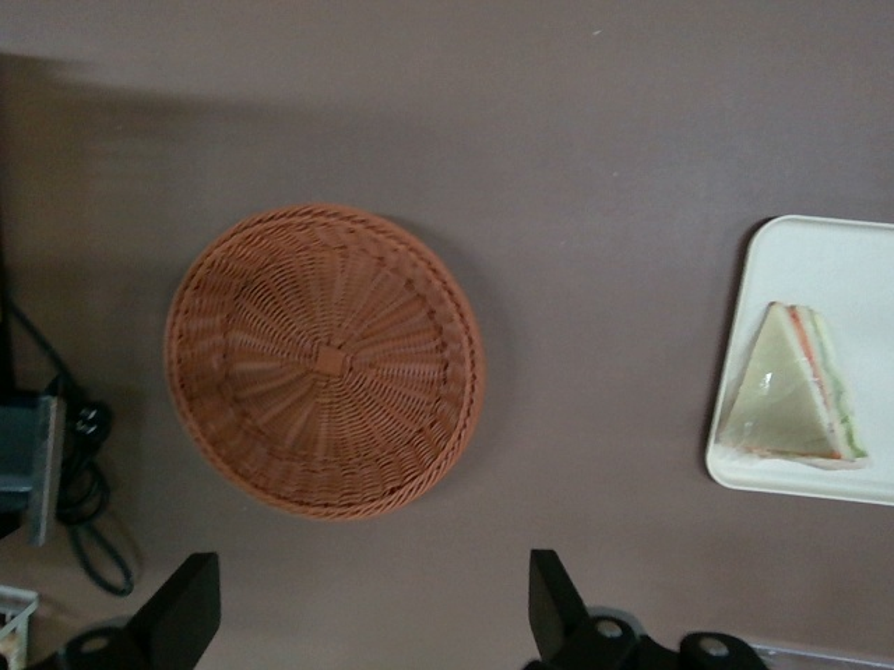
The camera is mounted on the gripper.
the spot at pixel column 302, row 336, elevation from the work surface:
0.017 meters
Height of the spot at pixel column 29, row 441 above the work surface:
0.054 meters
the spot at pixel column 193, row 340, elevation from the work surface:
0.039 meters
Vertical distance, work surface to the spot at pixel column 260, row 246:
0.038 meters
